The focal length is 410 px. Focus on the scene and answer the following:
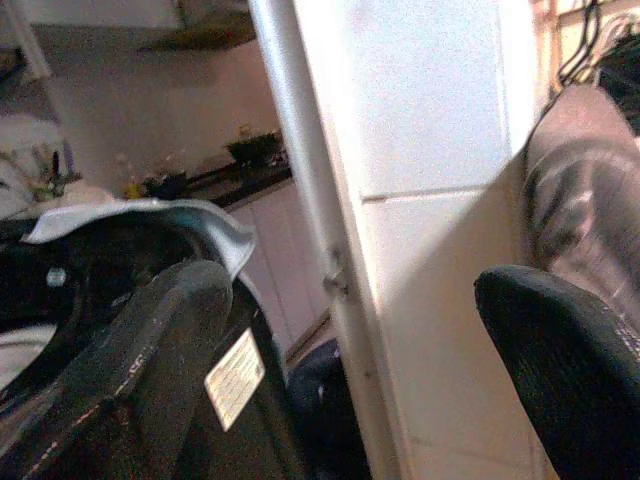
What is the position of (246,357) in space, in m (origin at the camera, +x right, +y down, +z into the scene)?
(-0.061, 0.094, 0.324)

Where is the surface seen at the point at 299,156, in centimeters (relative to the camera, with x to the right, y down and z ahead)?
(-2.0, -7.2, 35.5)

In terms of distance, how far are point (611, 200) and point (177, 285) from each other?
0.20m

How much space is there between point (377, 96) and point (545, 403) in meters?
0.28

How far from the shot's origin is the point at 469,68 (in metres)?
0.28

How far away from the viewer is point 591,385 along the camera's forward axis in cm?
6.4

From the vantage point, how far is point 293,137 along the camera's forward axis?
1.151ft

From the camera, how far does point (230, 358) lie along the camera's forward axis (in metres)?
0.30

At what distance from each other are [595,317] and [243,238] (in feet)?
0.97

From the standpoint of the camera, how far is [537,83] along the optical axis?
1.035 ft

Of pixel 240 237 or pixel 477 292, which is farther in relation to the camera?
pixel 240 237

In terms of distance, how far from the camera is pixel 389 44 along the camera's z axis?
0.30 m

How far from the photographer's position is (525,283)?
3.20 inches

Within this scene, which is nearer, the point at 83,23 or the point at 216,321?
the point at 216,321

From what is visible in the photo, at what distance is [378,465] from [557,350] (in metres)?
0.47

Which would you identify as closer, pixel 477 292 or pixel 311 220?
pixel 477 292

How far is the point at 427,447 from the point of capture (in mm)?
430

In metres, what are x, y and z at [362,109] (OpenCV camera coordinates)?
(0.031, -0.103, 0.323)

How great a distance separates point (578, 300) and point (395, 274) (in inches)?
11.77

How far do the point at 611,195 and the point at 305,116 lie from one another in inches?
8.86

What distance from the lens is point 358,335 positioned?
1.336 ft

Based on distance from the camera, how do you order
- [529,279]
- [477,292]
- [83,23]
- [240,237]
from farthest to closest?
1. [83,23]
2. [240,237]
3. [477,292]
4. [529,279]

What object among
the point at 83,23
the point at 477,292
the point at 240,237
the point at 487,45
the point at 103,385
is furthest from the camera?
the point at 83,23
